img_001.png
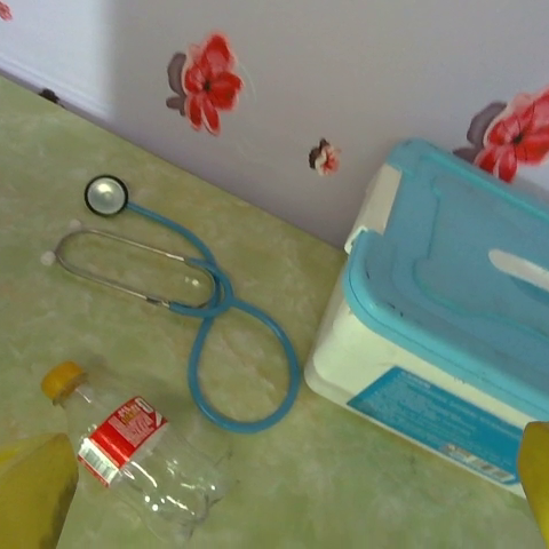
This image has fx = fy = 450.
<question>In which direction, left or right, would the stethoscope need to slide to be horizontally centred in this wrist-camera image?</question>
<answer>Right</answer>
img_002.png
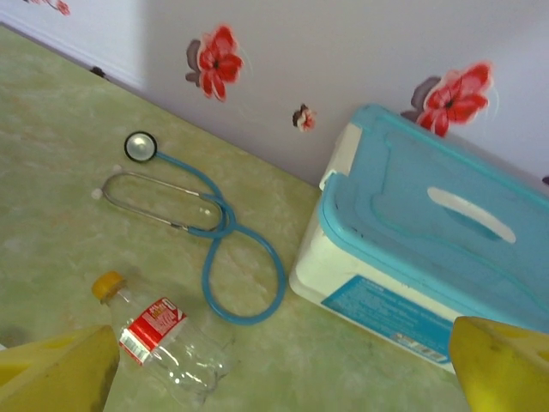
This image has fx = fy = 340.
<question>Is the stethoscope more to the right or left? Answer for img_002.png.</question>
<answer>Left</answer>
